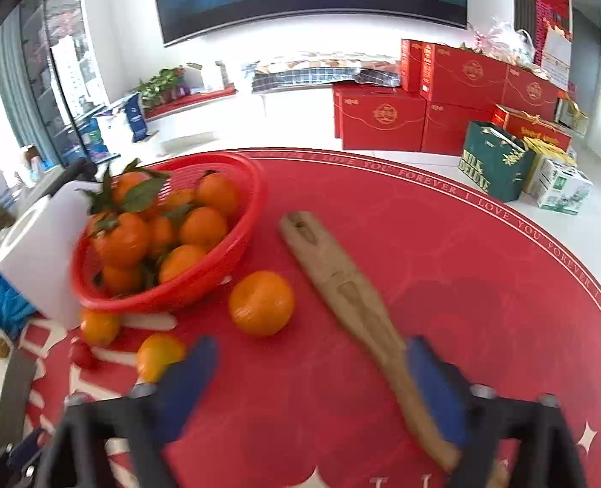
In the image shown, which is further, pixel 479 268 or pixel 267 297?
pixel 479 268

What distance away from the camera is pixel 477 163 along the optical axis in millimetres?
904

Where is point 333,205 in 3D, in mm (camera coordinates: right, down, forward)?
(29, -34, 230)

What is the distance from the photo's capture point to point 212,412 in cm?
12.0

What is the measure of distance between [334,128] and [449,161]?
24.84 inches

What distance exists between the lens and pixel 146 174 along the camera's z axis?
16.7 cm

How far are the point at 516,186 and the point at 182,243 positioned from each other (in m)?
1.170

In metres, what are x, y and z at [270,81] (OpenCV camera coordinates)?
(-0.160, -0.840, 1.160)

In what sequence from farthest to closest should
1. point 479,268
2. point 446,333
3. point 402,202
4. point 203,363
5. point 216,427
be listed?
point 402,202
point 479,268
point 446,333
point 216,427
point 203,363

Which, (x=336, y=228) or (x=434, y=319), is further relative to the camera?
(x=336, y=228)

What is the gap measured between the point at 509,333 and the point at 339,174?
21.5 cm

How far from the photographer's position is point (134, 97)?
118.2 cm

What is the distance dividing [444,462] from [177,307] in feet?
0.602

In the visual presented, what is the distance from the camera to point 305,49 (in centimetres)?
129.2

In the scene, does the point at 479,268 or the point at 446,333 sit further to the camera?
the point at 479,268

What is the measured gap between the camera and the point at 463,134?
1.012m

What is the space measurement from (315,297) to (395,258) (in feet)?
0.217

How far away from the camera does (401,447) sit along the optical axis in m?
0.095

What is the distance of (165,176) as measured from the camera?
0.566ft

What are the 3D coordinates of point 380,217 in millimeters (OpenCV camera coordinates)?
(67, -23, 214)

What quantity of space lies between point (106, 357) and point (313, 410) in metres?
0.158

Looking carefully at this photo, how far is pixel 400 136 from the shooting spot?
110.7cm

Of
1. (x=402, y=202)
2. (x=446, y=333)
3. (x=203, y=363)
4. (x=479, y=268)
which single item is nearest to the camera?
(x=203, y=363)
